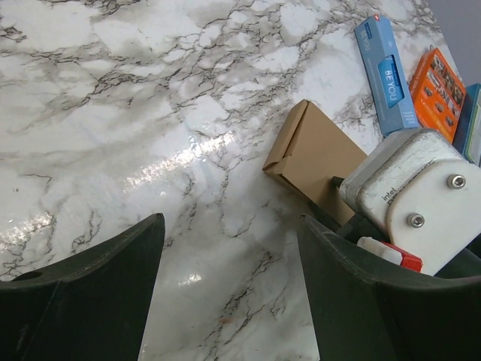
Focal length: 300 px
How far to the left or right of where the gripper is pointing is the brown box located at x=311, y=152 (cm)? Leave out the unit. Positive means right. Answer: +7.0
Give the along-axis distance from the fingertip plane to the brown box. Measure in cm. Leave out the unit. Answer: 11.4
